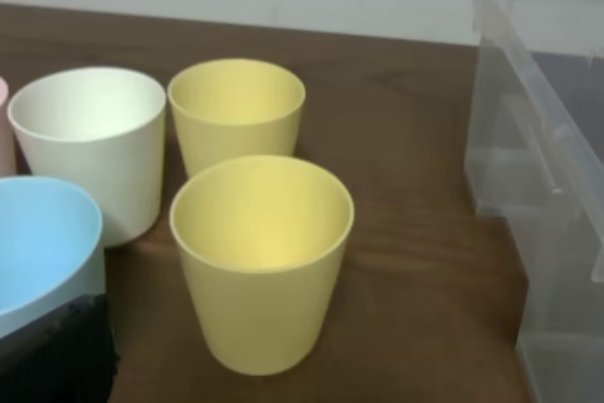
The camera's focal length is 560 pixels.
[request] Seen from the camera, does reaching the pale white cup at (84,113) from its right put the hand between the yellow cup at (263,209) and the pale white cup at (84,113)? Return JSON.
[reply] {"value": "yes"}
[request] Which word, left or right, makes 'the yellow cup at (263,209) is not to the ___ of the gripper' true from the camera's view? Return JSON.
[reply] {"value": "right"}
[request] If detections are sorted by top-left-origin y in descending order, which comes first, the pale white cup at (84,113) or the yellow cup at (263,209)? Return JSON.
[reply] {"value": "the yellow cup"}
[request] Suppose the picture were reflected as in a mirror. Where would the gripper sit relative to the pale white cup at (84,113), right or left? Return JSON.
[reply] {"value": "left"}
